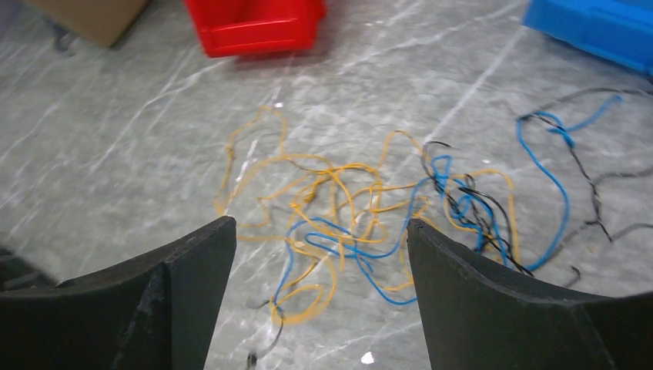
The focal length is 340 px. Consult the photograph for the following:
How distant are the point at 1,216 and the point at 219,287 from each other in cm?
47.0

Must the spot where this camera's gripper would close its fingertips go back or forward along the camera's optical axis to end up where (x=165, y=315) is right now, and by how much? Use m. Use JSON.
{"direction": "back", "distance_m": 0.061}

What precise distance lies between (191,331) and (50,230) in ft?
1.318

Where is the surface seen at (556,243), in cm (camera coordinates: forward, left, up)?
(24.2, -16.3, -4.4)

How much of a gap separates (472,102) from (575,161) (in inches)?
3.55

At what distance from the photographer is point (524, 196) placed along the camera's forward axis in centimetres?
25.6

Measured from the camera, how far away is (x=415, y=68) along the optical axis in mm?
309

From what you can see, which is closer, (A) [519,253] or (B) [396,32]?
(A) [519,253]

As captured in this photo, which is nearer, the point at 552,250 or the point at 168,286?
the point at 168,286

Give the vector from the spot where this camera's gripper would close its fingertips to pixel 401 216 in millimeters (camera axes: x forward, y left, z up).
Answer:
(129, -63, -8)

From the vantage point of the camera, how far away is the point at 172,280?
0.091 meters

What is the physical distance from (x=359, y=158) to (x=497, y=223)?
125mm

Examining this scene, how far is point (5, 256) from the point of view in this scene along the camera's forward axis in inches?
15.46

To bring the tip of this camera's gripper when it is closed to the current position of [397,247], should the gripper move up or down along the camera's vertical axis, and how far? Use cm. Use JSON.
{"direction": "down", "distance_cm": 3.3}

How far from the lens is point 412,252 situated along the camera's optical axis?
13.9 cm

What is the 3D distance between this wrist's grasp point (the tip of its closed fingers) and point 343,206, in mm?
146

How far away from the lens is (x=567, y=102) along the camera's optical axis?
0.264 metres

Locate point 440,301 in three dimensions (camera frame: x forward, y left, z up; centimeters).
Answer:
(10.2, -3.3, -3.6)

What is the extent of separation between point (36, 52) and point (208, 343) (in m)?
0.588

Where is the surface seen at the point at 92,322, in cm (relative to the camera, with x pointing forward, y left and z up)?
(6.1, 4.5, -2.6)

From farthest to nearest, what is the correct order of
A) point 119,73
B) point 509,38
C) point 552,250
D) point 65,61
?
point 65,61
point 119,73
point 509,38
point 552,250

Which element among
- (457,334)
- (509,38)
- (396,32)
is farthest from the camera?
(396,32)

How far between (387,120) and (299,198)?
107 millimetres

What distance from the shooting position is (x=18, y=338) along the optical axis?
0.051 m

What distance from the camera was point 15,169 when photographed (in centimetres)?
43.1

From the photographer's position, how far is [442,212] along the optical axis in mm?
270

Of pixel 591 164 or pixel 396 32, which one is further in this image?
pixel 396 32
